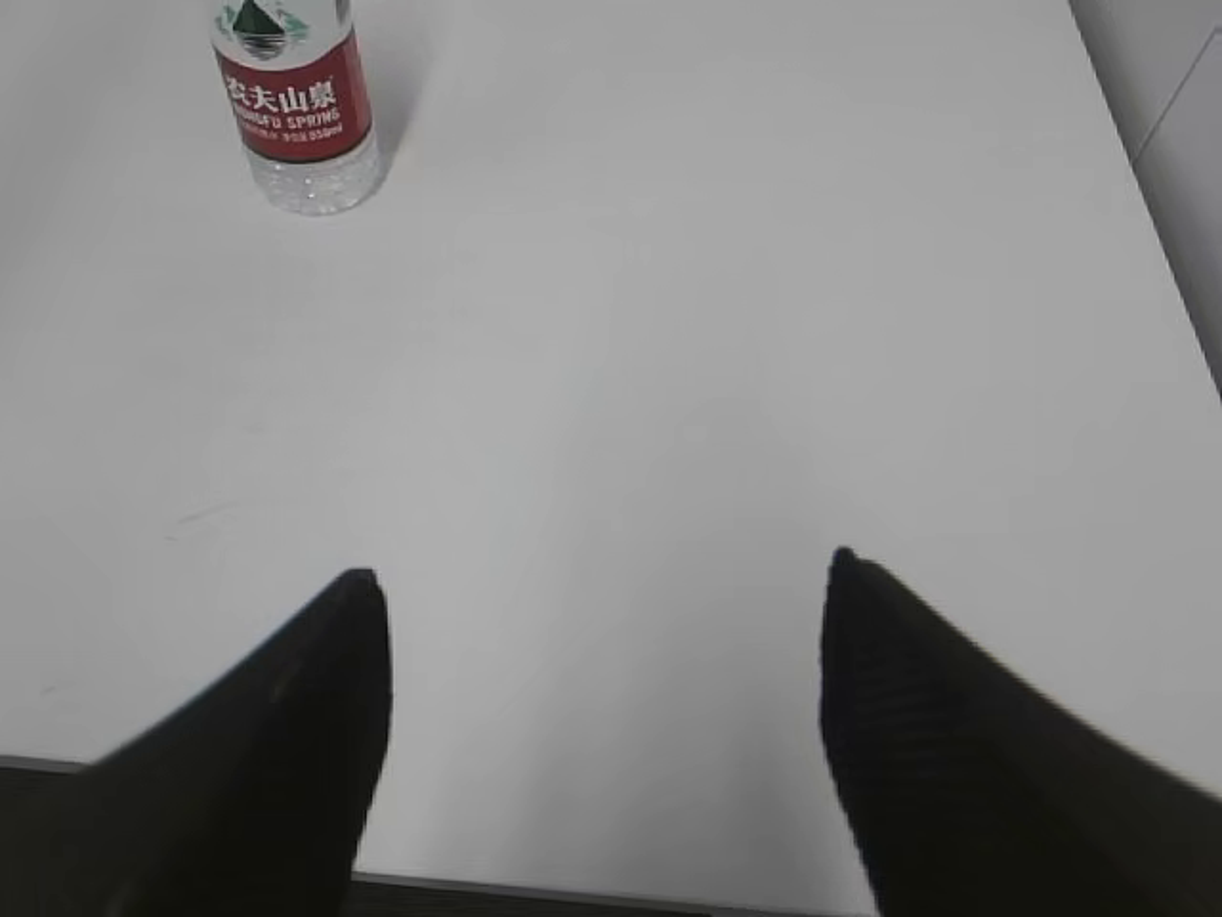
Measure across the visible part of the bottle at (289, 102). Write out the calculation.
True size: about 6.1 cm
Opposite edges: (236, 113), (365, 88)
Apparent size = sqrt((365 - 236)^2 + (113 - 88)^2) = 131 px
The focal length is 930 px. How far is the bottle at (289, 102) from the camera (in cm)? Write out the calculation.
Depth = focal length * true size / apparent size = 930 * 6.1 / 131 = 43.3 cm
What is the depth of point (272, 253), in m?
0.464
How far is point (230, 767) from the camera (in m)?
0.074
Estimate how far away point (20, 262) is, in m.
0.450
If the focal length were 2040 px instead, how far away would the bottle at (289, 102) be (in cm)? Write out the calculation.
Depth = focal length * true size / apparent size = 2040 * 6.1 / 131 = 95.0 cm
